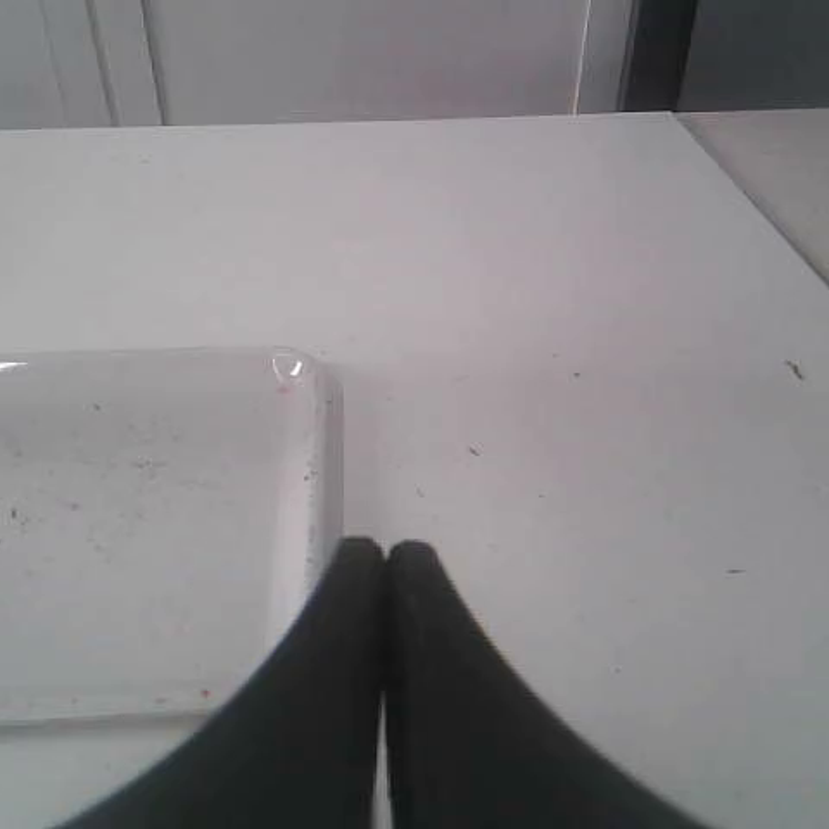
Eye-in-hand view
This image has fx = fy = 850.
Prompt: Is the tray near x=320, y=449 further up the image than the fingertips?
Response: Yes

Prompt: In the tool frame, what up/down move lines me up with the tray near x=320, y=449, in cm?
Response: Down: 8.7 cm

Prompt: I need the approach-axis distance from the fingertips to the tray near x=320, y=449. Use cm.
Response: 23.3 cm

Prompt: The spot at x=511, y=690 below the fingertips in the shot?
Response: Yes

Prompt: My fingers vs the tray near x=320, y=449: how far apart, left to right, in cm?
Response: Left: 2.4 cm

